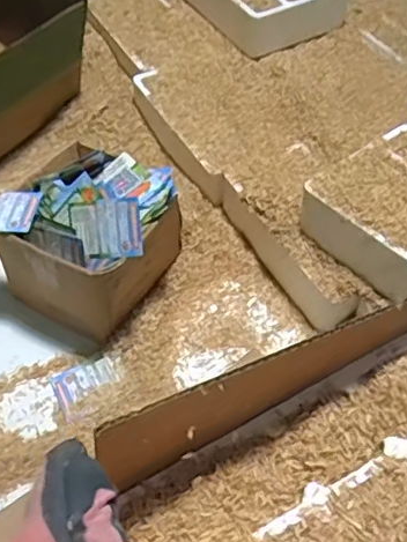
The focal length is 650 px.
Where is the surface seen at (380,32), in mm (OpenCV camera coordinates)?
(285, -383, 1055)

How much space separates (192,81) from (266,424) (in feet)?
2.141

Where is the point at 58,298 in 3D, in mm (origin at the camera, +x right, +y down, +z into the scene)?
(-159, 30, 716)

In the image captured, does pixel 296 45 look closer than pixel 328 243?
No

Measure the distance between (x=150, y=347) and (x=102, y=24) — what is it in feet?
1.882

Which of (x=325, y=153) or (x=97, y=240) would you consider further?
(x=325, y=153)

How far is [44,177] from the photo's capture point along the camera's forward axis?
2.384 feet

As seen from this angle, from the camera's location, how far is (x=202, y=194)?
0.874 metres

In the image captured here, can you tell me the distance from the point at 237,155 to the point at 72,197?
0.256 metres

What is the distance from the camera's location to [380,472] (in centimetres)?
38.8

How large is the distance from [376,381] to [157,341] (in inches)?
14.34

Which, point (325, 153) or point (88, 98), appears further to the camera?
point (88, 98)

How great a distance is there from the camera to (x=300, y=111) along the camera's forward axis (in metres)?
0.899

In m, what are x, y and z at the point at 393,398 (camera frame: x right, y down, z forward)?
(0.120, 0.080, 0.411)

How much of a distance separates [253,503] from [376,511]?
71 millimetres

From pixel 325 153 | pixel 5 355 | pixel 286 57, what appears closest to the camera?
pixel 5 355

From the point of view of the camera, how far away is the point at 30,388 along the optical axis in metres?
0.715

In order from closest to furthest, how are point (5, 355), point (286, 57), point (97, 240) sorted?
point (97, 240)
point (5, 355)
point (286, 57)

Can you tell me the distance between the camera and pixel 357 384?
422 millimetres

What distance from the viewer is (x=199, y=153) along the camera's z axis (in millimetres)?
863

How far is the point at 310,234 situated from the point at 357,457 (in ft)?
1.262

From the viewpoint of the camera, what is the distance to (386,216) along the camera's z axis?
0.682 meters

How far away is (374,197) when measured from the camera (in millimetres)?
703
